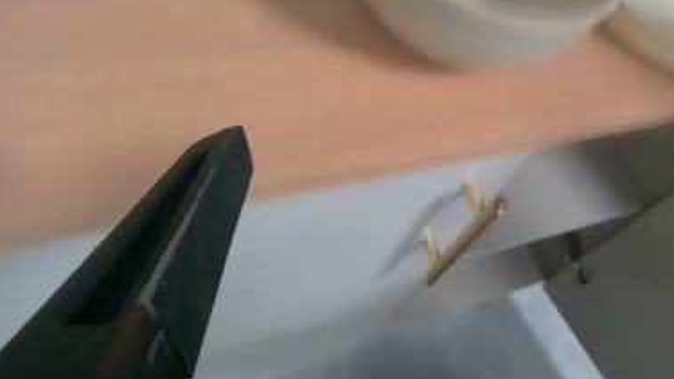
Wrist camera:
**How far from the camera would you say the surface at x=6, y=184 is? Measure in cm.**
25.0 centimeters

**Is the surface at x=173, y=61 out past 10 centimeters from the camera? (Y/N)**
Y

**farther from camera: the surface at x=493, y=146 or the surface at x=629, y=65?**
the surface at x=629, y=65

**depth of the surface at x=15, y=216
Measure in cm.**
24.7 centimeters

